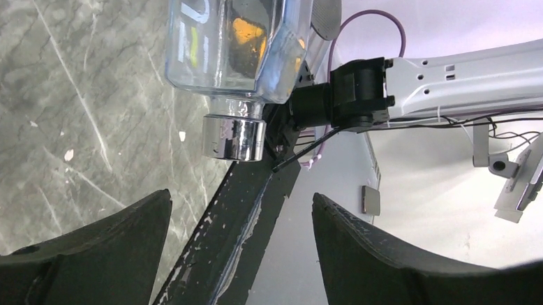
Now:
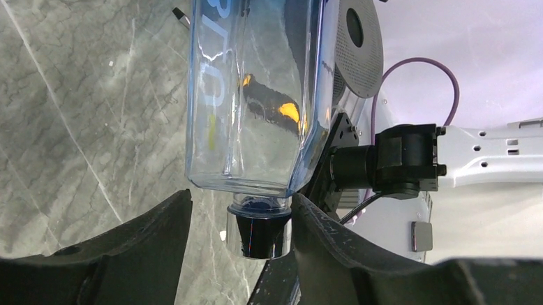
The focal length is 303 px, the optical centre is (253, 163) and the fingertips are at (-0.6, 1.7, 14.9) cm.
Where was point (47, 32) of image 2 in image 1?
out of view
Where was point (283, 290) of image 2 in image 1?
[241, 210]
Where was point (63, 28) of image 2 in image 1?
out of view
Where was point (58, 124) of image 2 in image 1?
out of view
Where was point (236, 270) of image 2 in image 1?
[195, 175]
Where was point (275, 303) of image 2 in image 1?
[233, 220]
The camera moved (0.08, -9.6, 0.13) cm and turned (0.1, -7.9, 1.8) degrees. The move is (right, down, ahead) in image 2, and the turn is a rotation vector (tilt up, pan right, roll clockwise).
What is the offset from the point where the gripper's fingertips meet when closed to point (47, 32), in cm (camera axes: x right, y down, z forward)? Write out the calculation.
Same point in image 1: out of view, so can't triangulate
Estimated depth ≈ 20.2 cm
Right of the camera ≈ -13.9 cm
Down from the camera ≈ -8.9 cm
From the fingertips = (right, down, depth) − fingertips = (-13.9, -8.9, 20.2) − (-0.6, 1.7, 14.9) = (-13.3, -10.6, 5.3) cm
Would the fingertips close on that exact spot? no
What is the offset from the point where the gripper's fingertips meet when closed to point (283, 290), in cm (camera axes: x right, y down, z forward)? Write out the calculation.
Same point in image 1: (241, 210)
Lens distortion: small
With the camera's turn undone = (241, 210) rotated by (-0.1, 7.9, -1.8) degrees = (284, 210)
Shift in y = 210 − 290 = -80 px
Pixels from centre = 210 − 163 = 47 px
Depth = (focal length × move down − pixels from centre × move ahead) ÷ shift = (303 × (-9.6) − 47 × 0.13) ÷ (-80) = (-2908.8 − 6.11) ÷ (-80) = -2914.91 ÷ (-80) = 36.4 cm
Right of the camera ≈ 3.7 cm
Down from the camera ≈ 15.5 cm
From the fingertips = (right, down, depth) − fingertips = (3.7, 15.5, 36.4) − (-0.6, 1.7, 14.9) = (4.3, 13.8, 21.5) cm
Would the fingertips close on that exact spot? no
